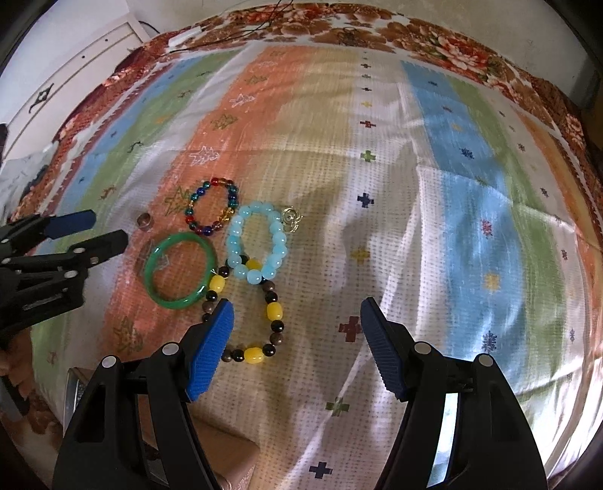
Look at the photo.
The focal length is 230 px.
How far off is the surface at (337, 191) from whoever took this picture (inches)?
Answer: 8.2 inches
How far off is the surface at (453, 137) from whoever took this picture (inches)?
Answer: 9.6 inches
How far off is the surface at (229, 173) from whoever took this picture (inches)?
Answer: 9.1 inches
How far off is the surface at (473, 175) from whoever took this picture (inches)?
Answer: 8.3 inches
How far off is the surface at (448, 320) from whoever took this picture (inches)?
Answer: 6.0 inches
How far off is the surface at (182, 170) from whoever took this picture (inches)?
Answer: 9.4 inches
